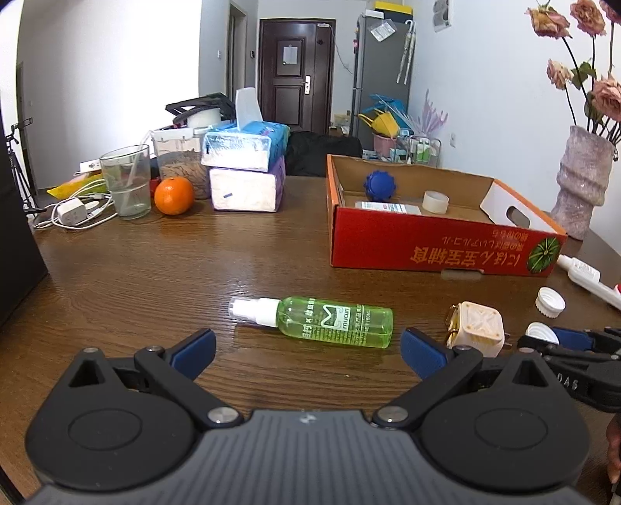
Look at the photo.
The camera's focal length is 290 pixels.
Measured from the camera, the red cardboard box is 11 inches away.
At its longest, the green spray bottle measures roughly 5 inches.
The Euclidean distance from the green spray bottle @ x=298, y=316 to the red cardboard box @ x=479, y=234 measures 9 inches.
